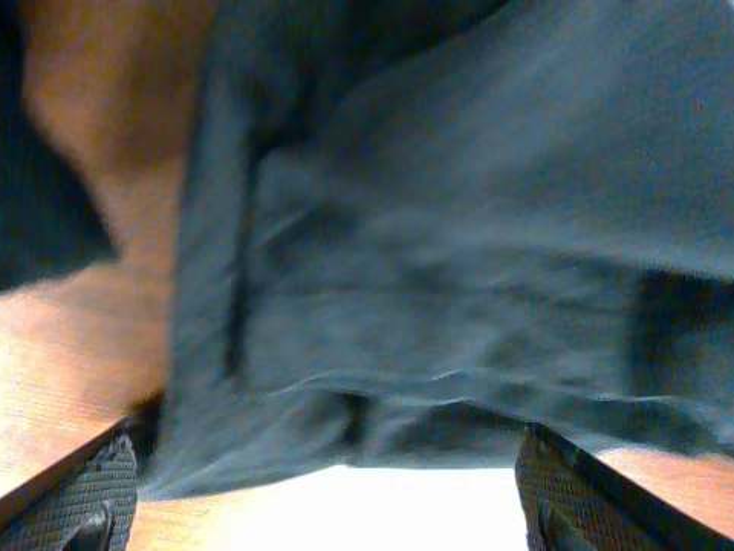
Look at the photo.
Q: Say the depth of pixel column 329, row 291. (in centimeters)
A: About 14.8 cm.
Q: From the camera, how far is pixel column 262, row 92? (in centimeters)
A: About 12.5 cm.
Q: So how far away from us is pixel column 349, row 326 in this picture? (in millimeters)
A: About 151 mm.
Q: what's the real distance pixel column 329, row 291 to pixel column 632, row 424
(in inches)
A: About 5.0 in.
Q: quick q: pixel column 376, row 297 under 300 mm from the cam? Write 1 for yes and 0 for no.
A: 1
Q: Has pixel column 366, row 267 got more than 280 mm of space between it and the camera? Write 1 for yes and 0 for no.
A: 0
